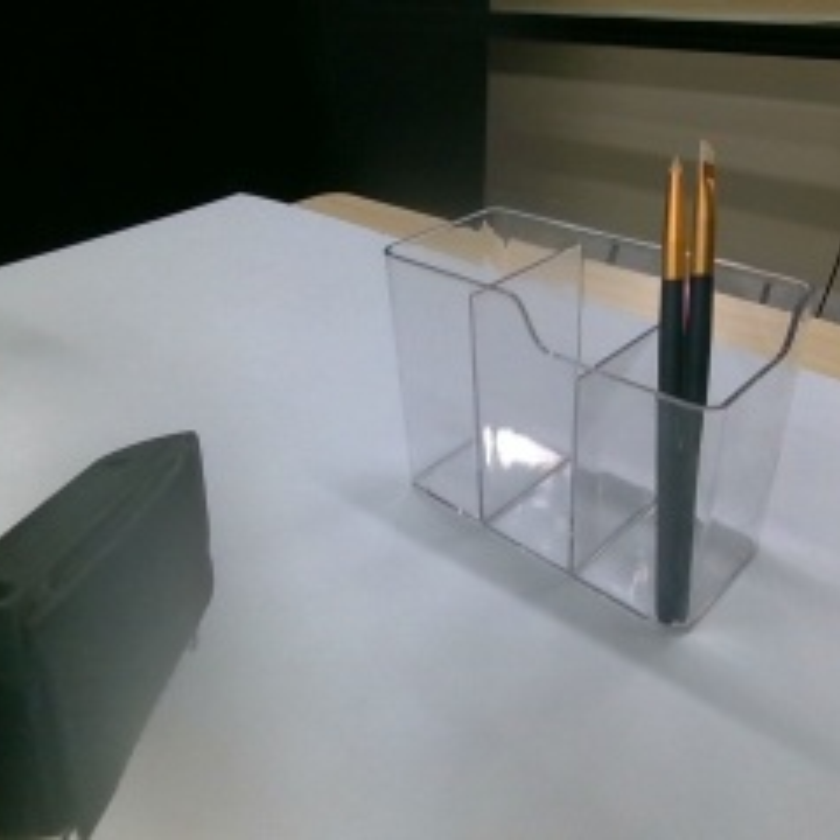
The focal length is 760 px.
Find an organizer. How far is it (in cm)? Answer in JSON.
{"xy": [540, 414], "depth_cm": 23.7}
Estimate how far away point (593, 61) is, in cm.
158.2
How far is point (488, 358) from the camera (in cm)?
24.4
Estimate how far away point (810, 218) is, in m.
1.425
